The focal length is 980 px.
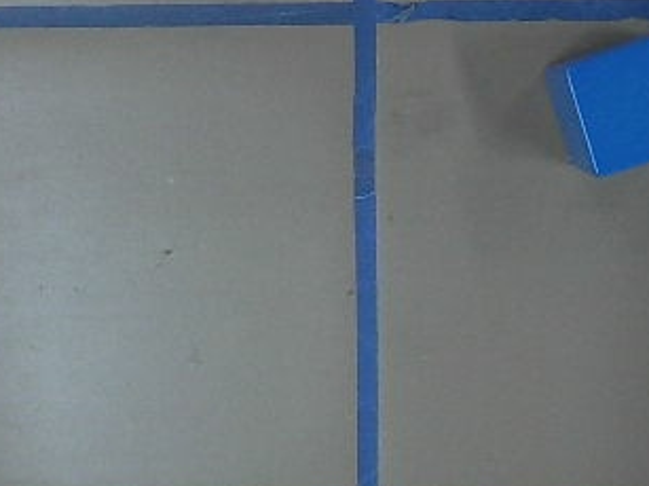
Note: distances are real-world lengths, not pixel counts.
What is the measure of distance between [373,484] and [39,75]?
0.826ft

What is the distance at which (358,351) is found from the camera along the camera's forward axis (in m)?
0.475

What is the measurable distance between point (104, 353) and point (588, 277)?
235 mm

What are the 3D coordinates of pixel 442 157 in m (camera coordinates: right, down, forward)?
(0.055, -0.040, 0.458)

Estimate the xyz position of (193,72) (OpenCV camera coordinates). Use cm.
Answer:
(-6.0, -7.8, 45.6)

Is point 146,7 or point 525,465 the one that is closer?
point 146,7

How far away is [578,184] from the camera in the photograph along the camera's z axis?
1.499 feet

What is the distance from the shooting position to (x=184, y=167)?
0.464 m

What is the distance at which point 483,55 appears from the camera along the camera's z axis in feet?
1.473

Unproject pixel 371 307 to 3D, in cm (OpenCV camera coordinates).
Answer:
(2.2, 3.1, 47.1)

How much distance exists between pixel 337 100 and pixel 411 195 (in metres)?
0.056

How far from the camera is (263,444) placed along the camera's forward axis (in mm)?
485

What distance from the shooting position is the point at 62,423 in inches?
19.19

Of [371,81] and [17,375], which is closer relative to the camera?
[371,81]

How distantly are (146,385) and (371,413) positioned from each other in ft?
0.359

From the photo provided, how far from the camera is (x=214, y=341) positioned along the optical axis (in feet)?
1.566

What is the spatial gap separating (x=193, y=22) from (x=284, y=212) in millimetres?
97

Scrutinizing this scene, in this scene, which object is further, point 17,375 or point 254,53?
point 17,375

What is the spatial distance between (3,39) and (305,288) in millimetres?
180

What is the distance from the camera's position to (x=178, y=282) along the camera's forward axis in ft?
1.552

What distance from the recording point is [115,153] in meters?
0.464
